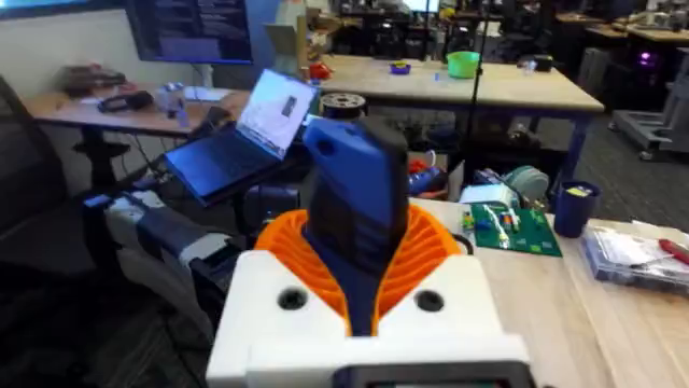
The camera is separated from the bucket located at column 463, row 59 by 93 in.
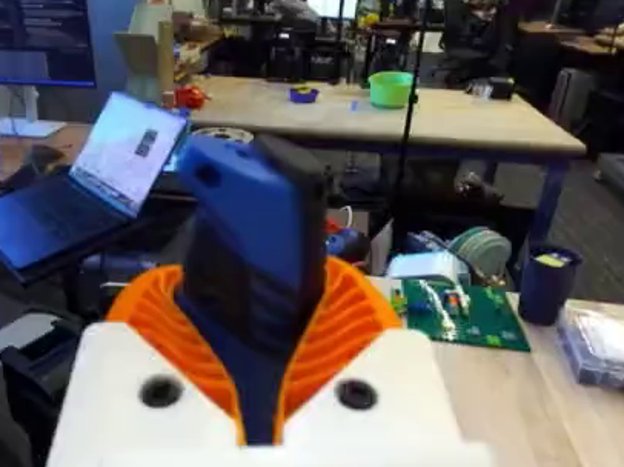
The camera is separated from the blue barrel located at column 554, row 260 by 31 in.
